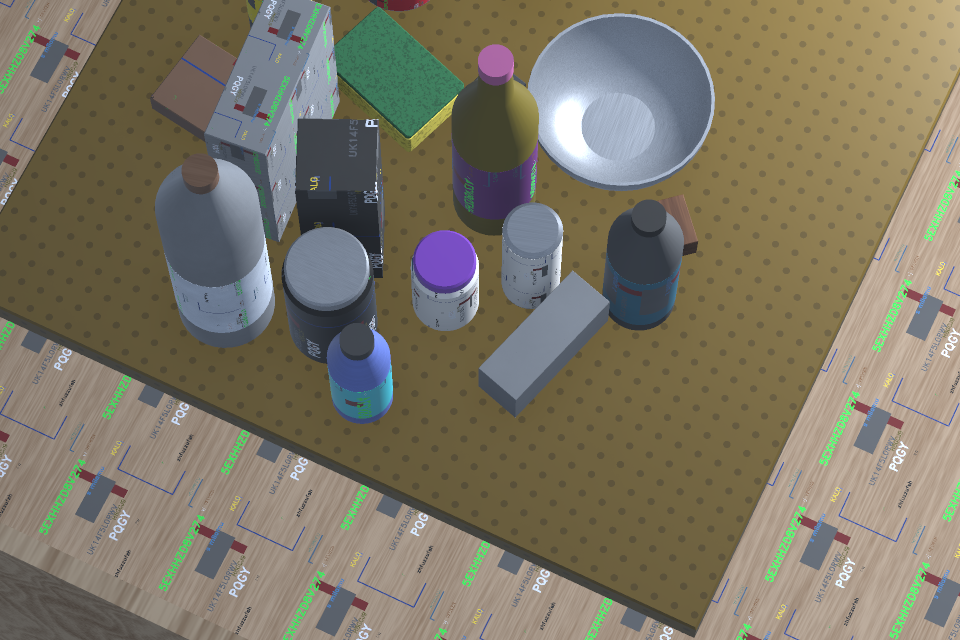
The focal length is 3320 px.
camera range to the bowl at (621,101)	10.1 ft
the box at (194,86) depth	10.0 ft
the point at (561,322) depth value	9.7 ft
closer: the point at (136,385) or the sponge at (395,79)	the sponge at (395,79)
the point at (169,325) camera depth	9.9 ft
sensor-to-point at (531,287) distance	9.7 ft
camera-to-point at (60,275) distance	9.9 ft
